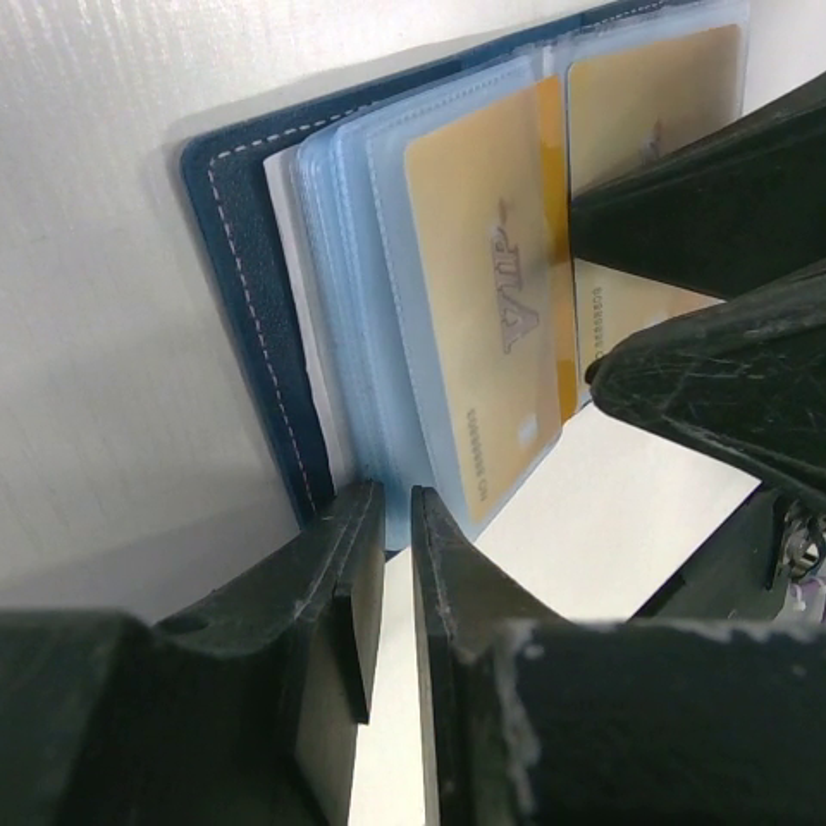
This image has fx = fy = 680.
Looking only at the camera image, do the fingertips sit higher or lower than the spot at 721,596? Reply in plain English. In the camera image, the fingertips appear higher than the spot at 721,596.
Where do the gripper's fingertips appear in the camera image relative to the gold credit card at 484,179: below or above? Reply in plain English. In the camera image, the gripper's fingertips are below the gold credit card at 484,179.
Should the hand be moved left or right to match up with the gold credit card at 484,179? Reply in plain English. The gold credit card at 484,179? right.
